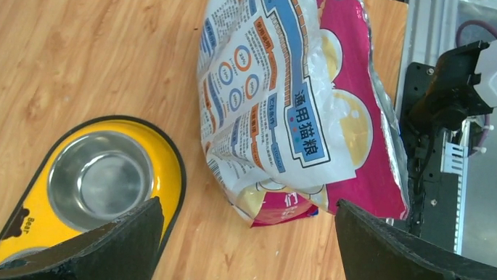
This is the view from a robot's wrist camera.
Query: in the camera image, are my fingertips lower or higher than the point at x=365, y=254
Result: Higher
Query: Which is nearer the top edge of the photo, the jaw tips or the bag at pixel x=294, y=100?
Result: The bag at pixel x=294, y=100
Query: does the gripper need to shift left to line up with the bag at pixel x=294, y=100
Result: No
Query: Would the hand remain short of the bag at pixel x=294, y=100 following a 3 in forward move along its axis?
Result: Yes
